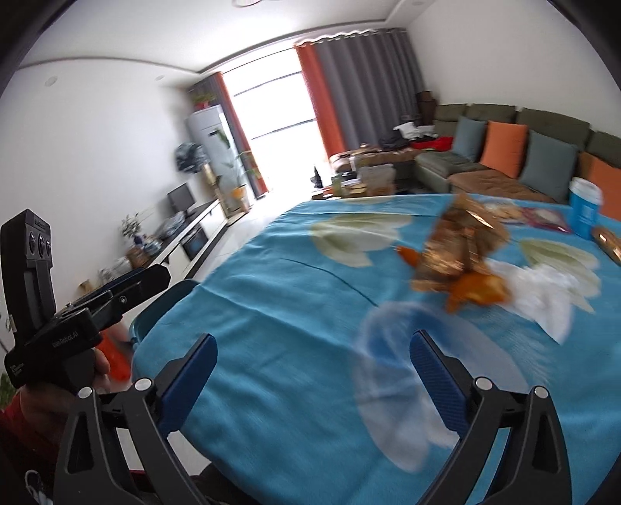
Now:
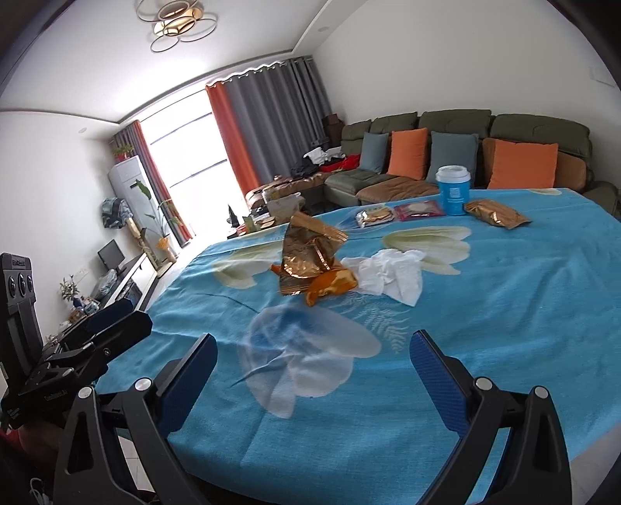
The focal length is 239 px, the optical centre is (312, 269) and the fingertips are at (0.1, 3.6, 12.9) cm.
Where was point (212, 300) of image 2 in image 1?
[308, 272]
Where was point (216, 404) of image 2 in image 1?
[308, 431]
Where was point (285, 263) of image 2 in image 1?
[426, 250]
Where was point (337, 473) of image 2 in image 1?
out of view
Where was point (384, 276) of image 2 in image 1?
[536, 297]
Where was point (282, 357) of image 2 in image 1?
[414, 383]
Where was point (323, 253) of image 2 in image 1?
[476, 249]
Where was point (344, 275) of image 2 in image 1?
[493, 282]
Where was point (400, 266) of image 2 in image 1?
[554, 289]
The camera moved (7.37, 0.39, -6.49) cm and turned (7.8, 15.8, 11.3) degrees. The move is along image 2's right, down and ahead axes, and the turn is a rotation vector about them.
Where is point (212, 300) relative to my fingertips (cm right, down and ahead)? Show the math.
Same point in image 1: (308, 272)
Lens distortion: too large to triangulate
Depth ≈ 33.3 cm
Right of the camera ≈ -15.0 cm
Down from the camera ≈ 4.5 cm
From the fingertips = (right, down, depth) − fingertips = (-15.0, 4.5, 33.3) − (0.1, 3.6, 12.9) = (-15.1, 0.9, 20.4) cm
Would closing now pinch that exact spot? no
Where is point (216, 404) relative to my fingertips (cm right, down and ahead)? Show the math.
Same point in image 1: (308, 431)
Lens distortion: noticeable, but triangulation still works here
With the camera's turn undone = (308, 431) rotated by (-7.8, -15.8, -11.3) degrees = (277, 493)
Shift in y = 493 − 404 = 89 px
Pixels from centre = 493 − 269 = 224 px
Depth = (focal length × move down − pixels from centre × move ahead) / shift = (239 × 0.39 − 224 × (-6.49)) / 89 = (93.21 − (-1453.76)) / 89 = 1546.97 / 89 = 17.4 cm
Right of the camera ≈ -8.4 cm
Down from the camera ≈ 11.9 cm
From the fingertips = (right, down, depth) − fingertips = (-8.4, 11.9, 17.4) − (0.1, 3.6, 12.9) = (-8.5, 8.3, 4.5) cm
Would closing now pinch that exact spot? no
